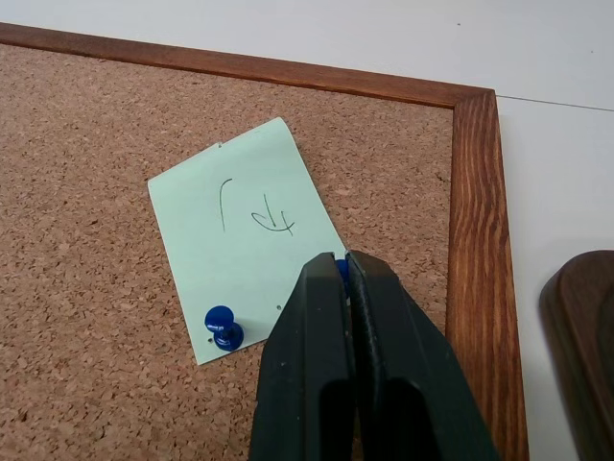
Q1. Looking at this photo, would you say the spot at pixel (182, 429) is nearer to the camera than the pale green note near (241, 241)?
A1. yes

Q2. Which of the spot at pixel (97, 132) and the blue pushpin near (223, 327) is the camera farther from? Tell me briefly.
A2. Farther: the spot at pixel (97, 132)

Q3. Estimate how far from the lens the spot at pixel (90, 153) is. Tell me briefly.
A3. Maybe 14.4 centimeters.

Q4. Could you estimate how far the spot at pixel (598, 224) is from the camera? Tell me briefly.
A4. 13.7 centimeters.

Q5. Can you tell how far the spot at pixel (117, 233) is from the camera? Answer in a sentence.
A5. That's 11.9 centimeters.

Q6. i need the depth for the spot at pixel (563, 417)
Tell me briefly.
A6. Looks like 9.6 centimeters.

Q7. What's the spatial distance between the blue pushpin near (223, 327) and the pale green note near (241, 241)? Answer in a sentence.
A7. My estimate is 3.5 centimeters.

